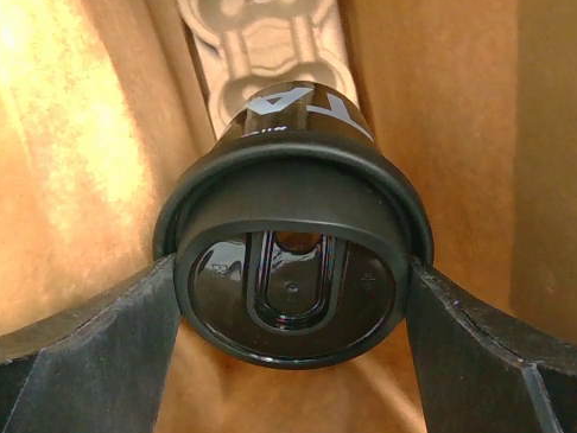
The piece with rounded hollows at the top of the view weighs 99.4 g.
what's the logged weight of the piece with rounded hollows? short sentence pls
It weighs 99.4 g.
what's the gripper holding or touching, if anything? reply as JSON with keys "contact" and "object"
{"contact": true, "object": "black cup-like object with a black lid-like top"}
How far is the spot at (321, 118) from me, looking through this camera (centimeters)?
14.7 cm
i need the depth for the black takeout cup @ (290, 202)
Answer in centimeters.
12.1 cm
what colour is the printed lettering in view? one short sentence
The lettering is a pale greyish white.
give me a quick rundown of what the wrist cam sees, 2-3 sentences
A shiny black cup-like object with a black lid-like top sits in the middle, between two dark gripper fingers. Behind it is an orange-brown surface with a bright patch on the left. A pale beige piece with rounded hollows is at the top.
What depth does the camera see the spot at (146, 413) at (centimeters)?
11.9 cm
